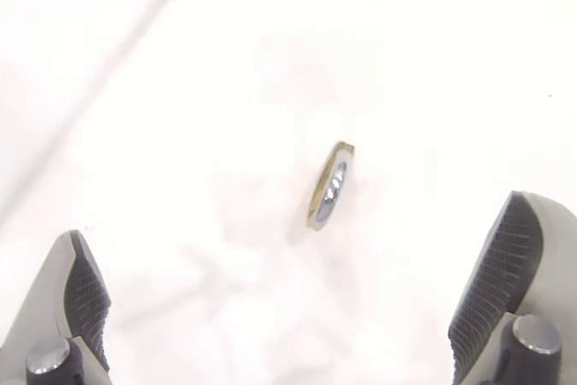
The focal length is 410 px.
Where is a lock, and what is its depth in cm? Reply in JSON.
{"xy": [330, 185], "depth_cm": 22.7}
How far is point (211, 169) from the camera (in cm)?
23.0
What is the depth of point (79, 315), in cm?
9.4
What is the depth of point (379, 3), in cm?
21.2
